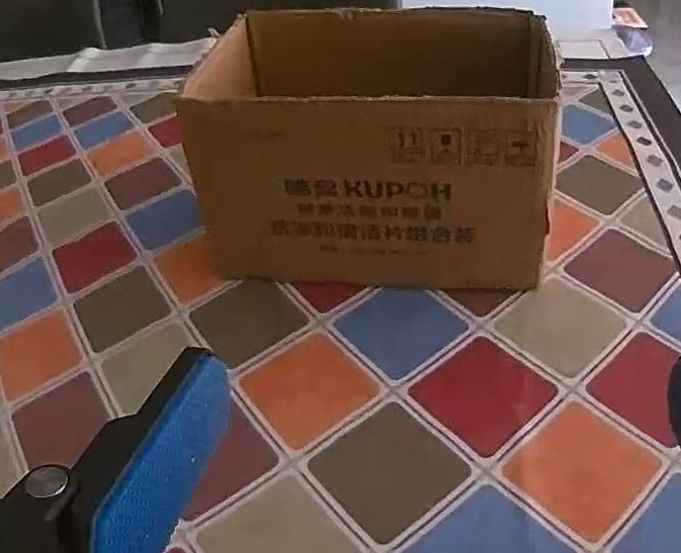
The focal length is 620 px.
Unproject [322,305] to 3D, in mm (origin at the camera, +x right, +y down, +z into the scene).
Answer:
(-12, 20, 428)

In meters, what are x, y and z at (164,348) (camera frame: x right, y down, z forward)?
(-0.121, 0.051, 0.415)

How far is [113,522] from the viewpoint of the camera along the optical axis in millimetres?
77

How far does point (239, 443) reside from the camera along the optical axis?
0.353m

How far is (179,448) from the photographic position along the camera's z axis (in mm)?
99

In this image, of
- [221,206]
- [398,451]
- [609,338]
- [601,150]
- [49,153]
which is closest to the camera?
[398,451]

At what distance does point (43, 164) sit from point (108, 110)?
122 mm

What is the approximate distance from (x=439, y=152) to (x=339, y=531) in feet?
0.701

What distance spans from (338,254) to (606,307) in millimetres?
183

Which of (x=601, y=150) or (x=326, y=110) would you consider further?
(x=601, y=150)

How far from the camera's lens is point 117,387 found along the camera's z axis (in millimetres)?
392

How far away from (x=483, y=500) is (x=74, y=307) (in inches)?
12.82

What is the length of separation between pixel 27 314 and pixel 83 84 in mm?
461

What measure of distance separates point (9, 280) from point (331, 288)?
283 millimetres

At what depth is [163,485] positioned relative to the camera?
0.301ft

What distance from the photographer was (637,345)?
362 mm

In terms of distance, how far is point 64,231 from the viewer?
530 mm

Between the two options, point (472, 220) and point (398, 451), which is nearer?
point (398, 451)

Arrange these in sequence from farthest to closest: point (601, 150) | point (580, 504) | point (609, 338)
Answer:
point (601, 150), point (609, 338), point (580, 504)

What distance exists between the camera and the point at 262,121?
0.353 meters

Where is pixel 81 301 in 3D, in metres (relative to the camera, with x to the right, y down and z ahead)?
(-0.202, 0.025, 0.457)

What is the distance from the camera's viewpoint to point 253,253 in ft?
1.419
